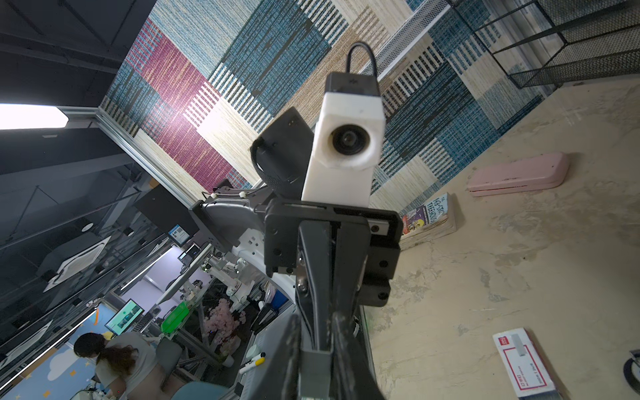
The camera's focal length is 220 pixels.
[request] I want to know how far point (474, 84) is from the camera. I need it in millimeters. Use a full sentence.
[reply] The z-distance from the camera to point (474, 84) is 654 millimeters.
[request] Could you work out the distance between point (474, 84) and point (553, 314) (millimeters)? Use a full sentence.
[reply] The estimated distance from point (553, 314) to point (474, 84) is 599 millimeters.
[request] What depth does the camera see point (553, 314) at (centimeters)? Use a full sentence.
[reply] The distance from the camera to point (553, 314) is 29 centimeters.
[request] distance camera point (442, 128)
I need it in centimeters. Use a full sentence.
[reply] Along the camera's viewing axis, point (442, 128) is 69 centimeters out.
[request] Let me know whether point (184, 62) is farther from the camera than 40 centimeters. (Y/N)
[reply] Y.
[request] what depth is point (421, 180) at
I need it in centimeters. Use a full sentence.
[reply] From where the picture was taken, point (421, 180) is about 74 centimeters away.
